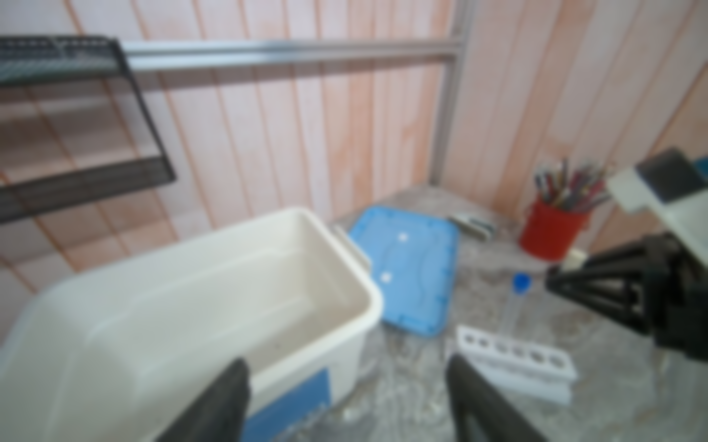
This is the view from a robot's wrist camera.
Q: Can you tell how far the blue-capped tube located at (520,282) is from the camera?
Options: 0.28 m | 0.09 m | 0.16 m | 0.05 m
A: 0.28 m
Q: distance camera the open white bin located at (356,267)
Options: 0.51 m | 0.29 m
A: 0.29 m
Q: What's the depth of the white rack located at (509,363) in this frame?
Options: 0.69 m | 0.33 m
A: 0.33 m
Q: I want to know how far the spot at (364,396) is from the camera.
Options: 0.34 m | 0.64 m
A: 0.34 m
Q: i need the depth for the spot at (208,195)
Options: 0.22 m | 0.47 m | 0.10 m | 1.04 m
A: 0.47 m
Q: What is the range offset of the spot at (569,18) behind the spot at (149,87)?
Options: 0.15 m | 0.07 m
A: 0.15 m
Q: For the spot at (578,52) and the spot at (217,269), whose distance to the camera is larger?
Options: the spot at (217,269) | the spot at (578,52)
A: the spot at (578,52)
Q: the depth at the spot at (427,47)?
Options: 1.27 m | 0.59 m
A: 0.59 m
